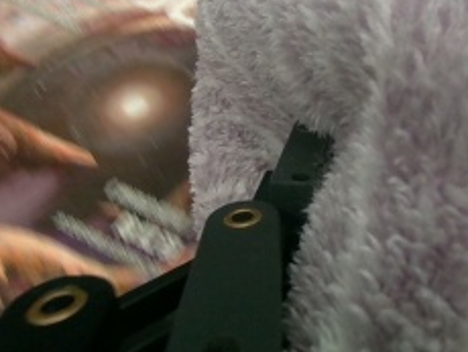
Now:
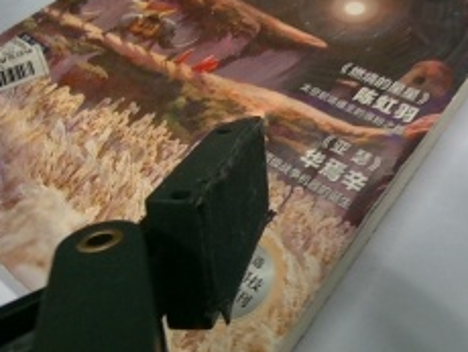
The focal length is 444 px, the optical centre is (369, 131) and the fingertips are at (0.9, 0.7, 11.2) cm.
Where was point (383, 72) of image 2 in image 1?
[152, 190]
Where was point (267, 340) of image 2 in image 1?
out of view
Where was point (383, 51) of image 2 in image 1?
[157, 163]
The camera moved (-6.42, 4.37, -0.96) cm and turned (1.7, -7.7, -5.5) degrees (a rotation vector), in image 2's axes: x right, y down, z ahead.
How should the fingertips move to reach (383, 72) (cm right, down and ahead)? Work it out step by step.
In image 1: (152, 190)
Lens distortion: small
With the camera's turn undone = (152, 190) rotated by (-1.7, 7.7, 5.5) degrees = (216, 183)
Parallax in x = 216 − 383 = -167 px
Pixels from centre = 216 − 369 = -153 px
Depth = (focal length × move right − pixels from centre × move ahead) ÷ parallax = (444 × (-6.42) − (-153) × (-0.96)) ÷ (-167) = (-2850.48 − 146.88) ÷ (-167) = -2997.36 ÷ (-167) = 17.9 cm
Right of the camera = (x − centre x) × depth ÷ focal length = (383 − 369) × 17.9 ÷ 444 = 0.6 cm
Down from the camera = (y − centre y) × depth ÷ focal length = (72 − 131) × 17.9 ÷ 444 = -2.4 cm
Offset = (right, down, depth) − fingertips = (0.6, -2.4, 17.9) − (0.9, 0.7, 11.2) = (-0.3, -3.1, 6.7) cm
Between the fingers? no
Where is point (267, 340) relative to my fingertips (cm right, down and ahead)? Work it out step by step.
In image 1: out of view, so can't triangulate
Depth ≈ 12.0 cm
Right of the camera = (x − centre x) × depth ÷ focal length = (267 − 369) × 12.0 ÷ 444 = -2.8 cm
Down from the camera = (y − centre y) × depth ÷ focal length = (340 − 131) × 12.0 ÷ 444 = 5.6 cm
Offset = (right, down, depth) − fingertips = (-2.8, 5.6, 12.0) − (0.9, 0.7, 11.2) = (-3.7, 4.9, 0.8) cm
Between the fingers? no
